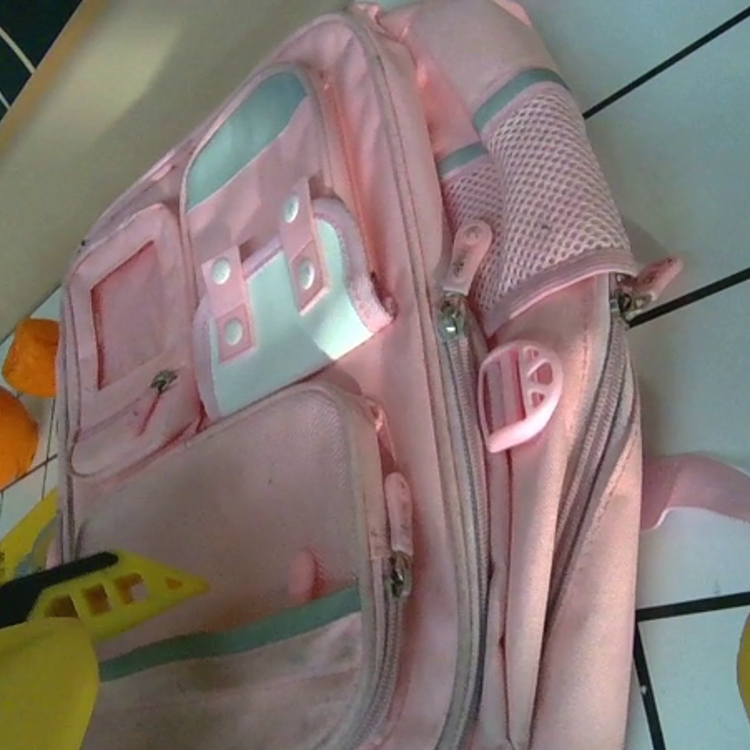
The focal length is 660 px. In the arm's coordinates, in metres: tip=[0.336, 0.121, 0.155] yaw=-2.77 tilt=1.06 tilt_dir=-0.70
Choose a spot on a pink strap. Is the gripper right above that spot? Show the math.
Pink strap: at (684, 481)
Spot straight below the gripper: (732, 662)
Gap right in the image ≈ -0.002 m
Gap up in the image ≈ 0.055 m
Image right, in the arm's axes = (cos(yaw), sin(yaw)) = (cos(-2.77), sin(-2.77)) = (-0.932, -0.363)
Image up, in the arm's axes = (-sin(yaw), cos(yaw)) = (0.363, -0.932)
Move = gap right * image right + gap up * image up = -0.002 * (-0.932, -0.363) + 0.055 * (0.363, -0.932) = (0.022, -0.051) m
Goal = tip + move = (0.336, 0.121) + (0.022, -0.051) = (0.358, 0.070) m
Length of the move = sqrt(0.022^2 + (-0.051)^2) = 0.056 m
Lined up (within 0.02 m)? 0.056 >= 0.02, so no
